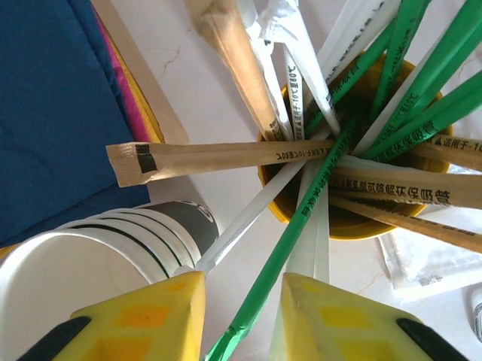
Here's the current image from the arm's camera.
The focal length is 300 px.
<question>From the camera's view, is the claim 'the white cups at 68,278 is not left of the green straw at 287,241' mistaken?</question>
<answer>yes</answer>
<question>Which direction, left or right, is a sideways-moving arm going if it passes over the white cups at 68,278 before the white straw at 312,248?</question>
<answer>right</answer>
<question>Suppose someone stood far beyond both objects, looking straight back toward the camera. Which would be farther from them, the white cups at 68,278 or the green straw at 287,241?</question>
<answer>the green straw</answer>
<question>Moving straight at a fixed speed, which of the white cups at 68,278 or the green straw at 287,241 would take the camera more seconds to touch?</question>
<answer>the white cups</answer>
